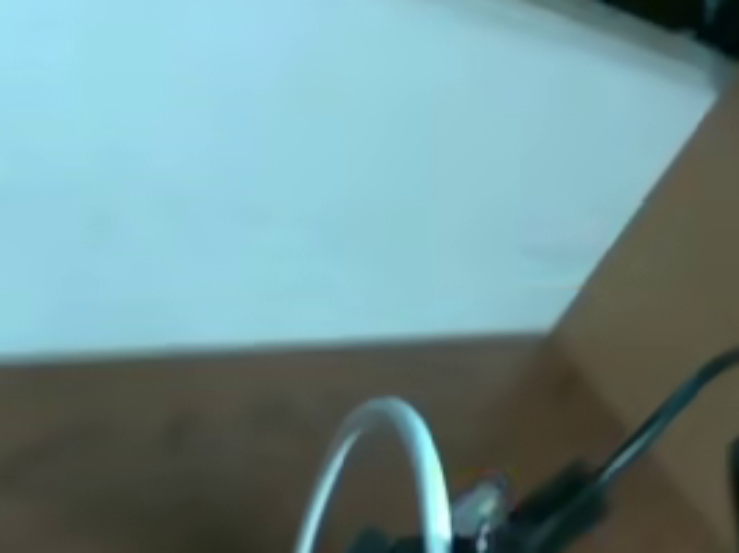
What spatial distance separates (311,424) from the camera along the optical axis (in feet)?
2.561

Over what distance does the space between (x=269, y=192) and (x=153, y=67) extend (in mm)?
156

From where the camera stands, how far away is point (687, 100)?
91.9 centimetres

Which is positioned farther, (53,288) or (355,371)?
(355,371)

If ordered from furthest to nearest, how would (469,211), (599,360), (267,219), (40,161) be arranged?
(599,360), (469,211), (267,219), (40,161)

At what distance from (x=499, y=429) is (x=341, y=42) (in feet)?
1.460

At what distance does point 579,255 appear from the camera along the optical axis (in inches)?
40.26

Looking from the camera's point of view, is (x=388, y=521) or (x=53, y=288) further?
(x=388, y=521)

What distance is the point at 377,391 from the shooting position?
860mm

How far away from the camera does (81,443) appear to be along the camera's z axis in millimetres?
650

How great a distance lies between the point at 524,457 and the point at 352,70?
0.435 meters

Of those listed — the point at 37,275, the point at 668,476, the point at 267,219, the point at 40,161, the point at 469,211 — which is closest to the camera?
the point at 40,161

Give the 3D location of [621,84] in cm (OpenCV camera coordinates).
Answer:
(24.0, -18.3, 83.5)

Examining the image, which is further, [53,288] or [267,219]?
[267,219]

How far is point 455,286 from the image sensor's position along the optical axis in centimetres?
93.1

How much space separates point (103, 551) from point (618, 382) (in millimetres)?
643

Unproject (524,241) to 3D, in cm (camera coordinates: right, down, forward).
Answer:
(16.5, -3.7, 94.3)

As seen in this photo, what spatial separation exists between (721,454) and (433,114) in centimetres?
50.1

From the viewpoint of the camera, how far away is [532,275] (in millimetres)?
1000

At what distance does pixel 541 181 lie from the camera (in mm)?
880

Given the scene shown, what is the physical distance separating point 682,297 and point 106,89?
0.667m

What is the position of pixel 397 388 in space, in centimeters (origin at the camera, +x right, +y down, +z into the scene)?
(2.9, 10.8, 87.8)

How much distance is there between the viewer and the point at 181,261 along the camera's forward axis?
702 mm
